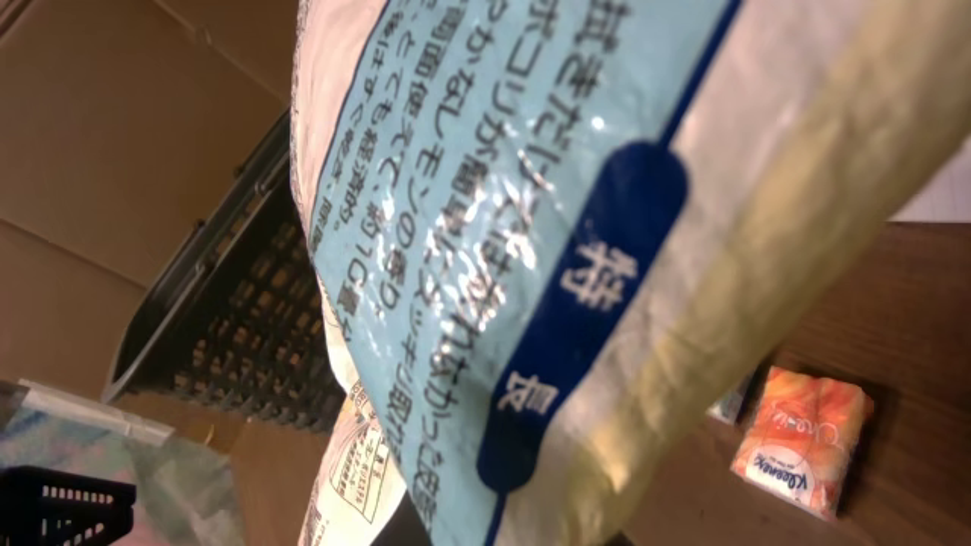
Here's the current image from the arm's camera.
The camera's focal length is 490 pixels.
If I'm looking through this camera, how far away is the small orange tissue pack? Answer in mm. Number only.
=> 275
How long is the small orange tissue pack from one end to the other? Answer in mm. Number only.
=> 73
